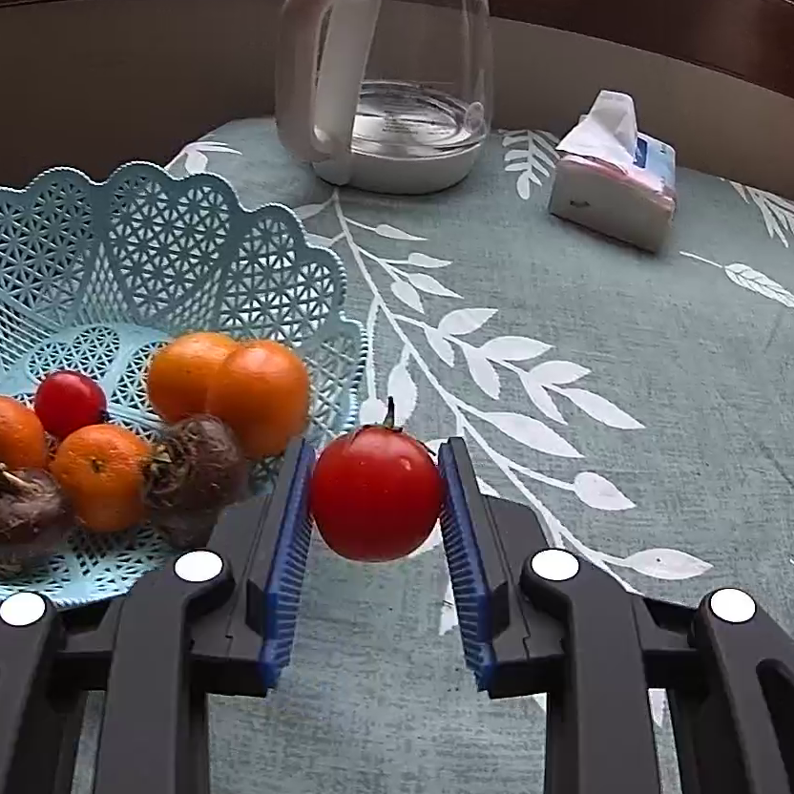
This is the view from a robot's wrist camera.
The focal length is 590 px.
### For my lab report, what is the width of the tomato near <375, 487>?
roughly 27 mm

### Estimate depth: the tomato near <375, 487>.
roughly 106 mm

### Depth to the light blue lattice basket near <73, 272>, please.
roughly 270 mm

